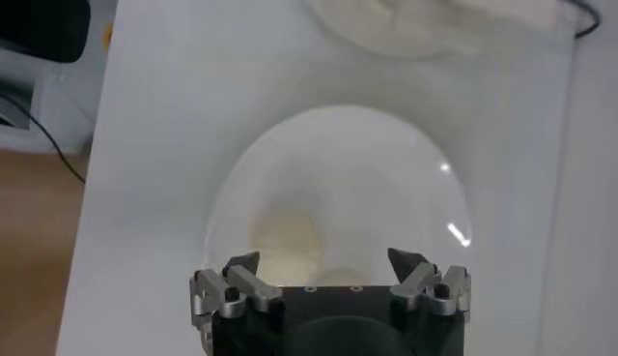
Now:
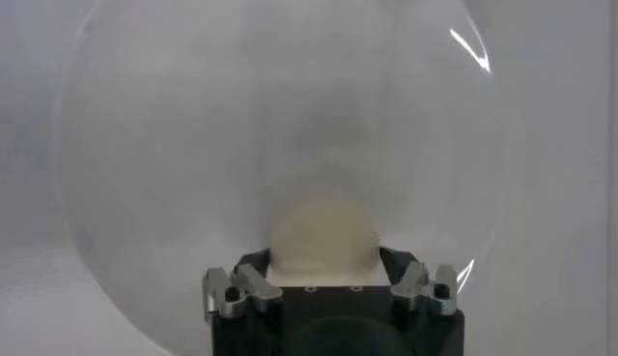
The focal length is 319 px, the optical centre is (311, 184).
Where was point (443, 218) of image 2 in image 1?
hidden
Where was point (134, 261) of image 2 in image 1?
hidden
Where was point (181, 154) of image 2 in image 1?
[271, 233]
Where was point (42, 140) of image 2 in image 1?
[197, 212]
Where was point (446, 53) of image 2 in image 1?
[439, 198]
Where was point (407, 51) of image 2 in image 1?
[415, 192]
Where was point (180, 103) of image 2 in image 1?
[277, 204]
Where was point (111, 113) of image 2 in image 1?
[241, 206]
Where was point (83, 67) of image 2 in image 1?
[236, 181]
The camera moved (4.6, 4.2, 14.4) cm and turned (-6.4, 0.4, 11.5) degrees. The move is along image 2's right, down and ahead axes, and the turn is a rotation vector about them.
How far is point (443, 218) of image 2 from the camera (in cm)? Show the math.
Match in image 1: hidden, so can't triangulate
Depth by eye ≈ 26.5 cm
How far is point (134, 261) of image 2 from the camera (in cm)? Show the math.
Match in image 1: hidden, so can't triangulate
Depth by eye ≈ 19.8 cm
